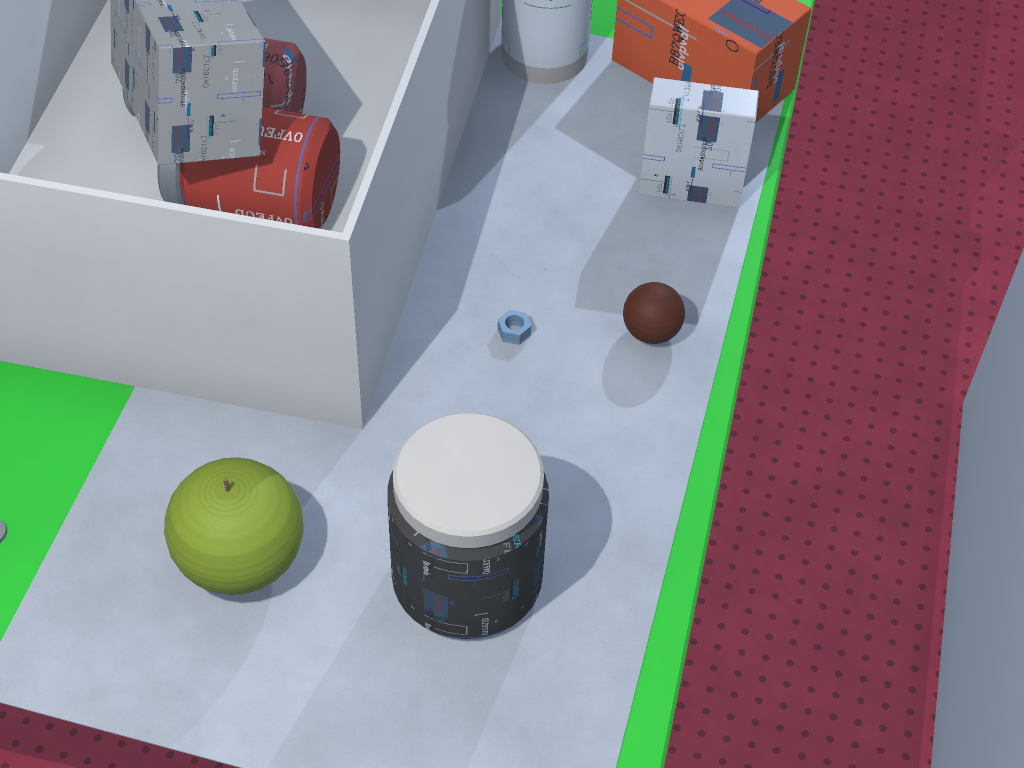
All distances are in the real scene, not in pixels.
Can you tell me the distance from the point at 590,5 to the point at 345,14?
195mm

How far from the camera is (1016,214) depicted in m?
2.053

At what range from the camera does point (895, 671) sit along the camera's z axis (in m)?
1.656

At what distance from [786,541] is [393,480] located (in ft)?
3.094

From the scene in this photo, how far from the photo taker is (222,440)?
1.024 meters

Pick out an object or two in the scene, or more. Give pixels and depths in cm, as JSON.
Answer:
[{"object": "jar", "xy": [267, 178], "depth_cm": 107.1}, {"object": "box", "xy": [697, 141], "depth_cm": 111.6}]

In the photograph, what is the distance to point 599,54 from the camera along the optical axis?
125.4cm

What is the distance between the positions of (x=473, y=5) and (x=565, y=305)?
0.222 metres

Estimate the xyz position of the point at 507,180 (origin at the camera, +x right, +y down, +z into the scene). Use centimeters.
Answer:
(-0.3, -14.2, 116.9)

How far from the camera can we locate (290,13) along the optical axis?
1269 millimetres

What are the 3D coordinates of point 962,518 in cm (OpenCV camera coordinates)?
(46.1, 13.8, 170.8)

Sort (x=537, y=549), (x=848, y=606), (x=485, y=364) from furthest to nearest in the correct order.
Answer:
(x=848, y=606) → (x=485, y=364) → (x=537, y=549)

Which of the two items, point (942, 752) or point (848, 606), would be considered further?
point (848, 606)

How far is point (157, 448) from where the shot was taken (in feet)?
3.342

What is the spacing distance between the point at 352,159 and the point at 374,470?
26.6cm

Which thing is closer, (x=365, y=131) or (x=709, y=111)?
(x=709, y=111)

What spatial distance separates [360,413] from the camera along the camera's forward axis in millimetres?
1019

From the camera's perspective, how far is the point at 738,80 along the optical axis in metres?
1.170
